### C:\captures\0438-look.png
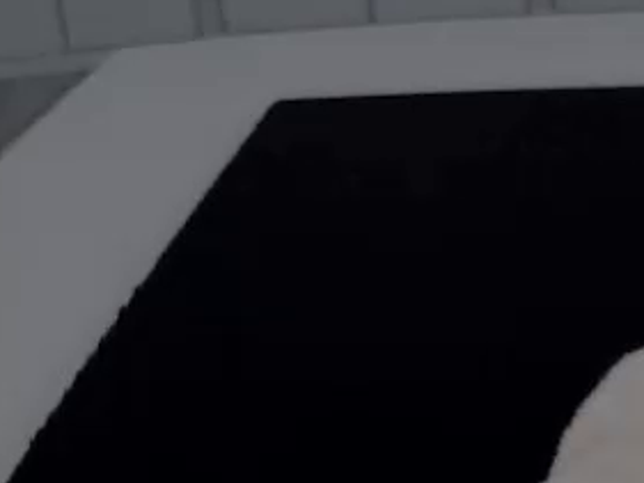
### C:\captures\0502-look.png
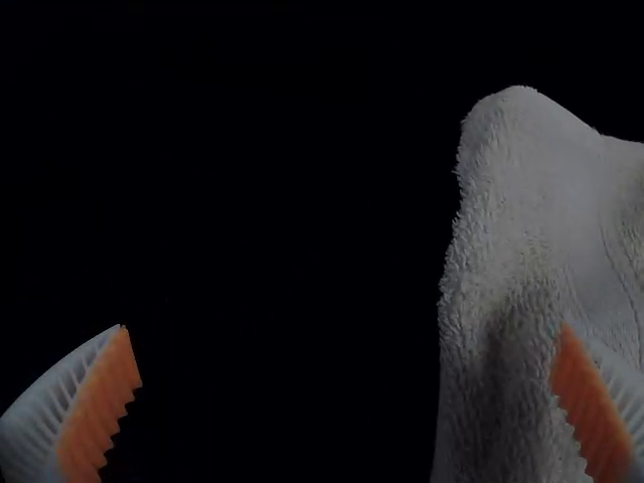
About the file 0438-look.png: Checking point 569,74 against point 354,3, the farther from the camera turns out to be point 354,3.
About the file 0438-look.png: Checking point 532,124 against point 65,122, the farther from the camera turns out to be point 65,122.
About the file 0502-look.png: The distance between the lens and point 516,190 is 15.4 cm.
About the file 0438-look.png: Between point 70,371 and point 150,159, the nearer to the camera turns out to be point 70,371.
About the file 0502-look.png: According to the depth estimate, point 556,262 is 14.8 cm from the camera.
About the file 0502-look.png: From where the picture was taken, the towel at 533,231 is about 15.1 cm away.
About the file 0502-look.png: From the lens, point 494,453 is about 12.6 cm away.
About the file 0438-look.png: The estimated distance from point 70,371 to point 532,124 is 36.5 cm.
